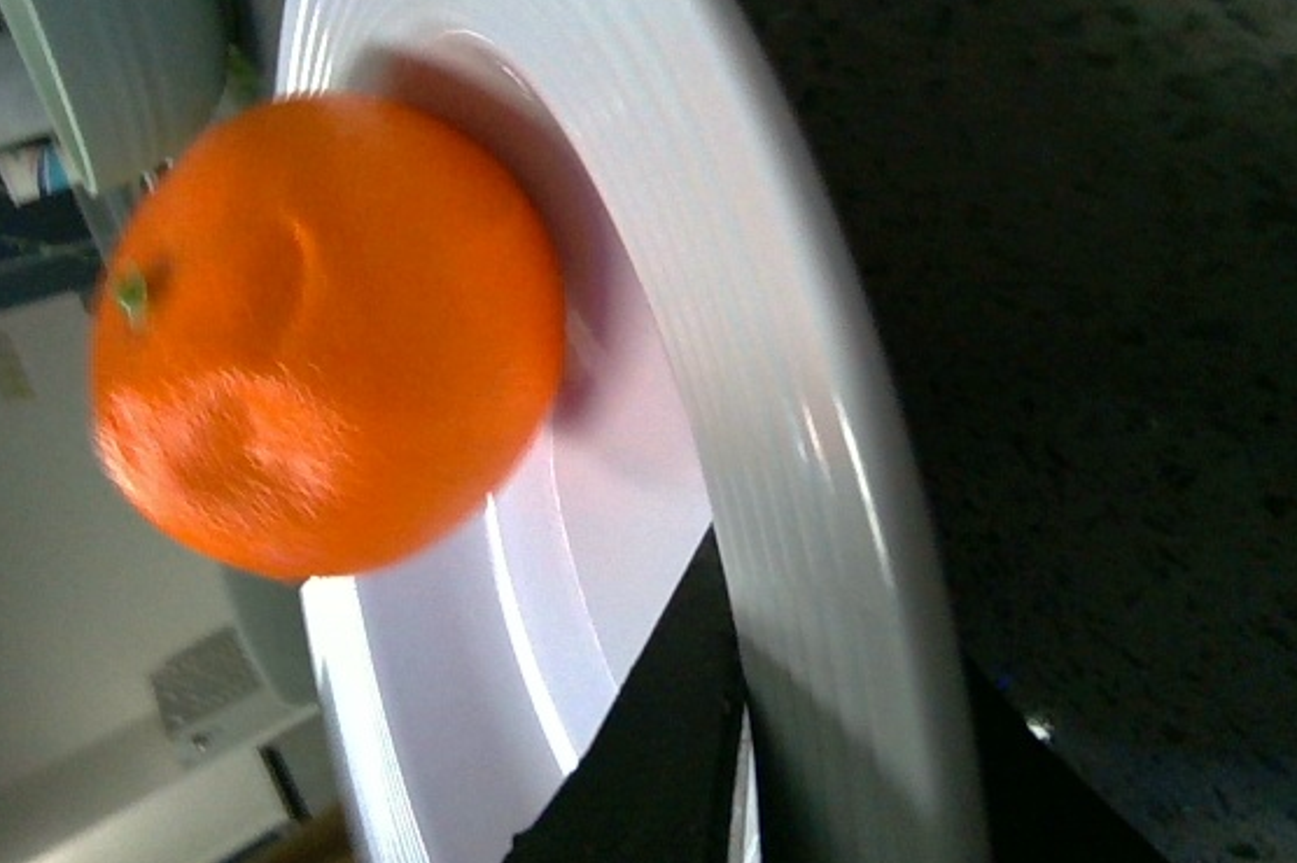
Could you tell me the width of the orange at pixel (325, 353)? 6.8 cm
Please report the distance between the lens and the orange at pixel (325, 353). 11.8 cm
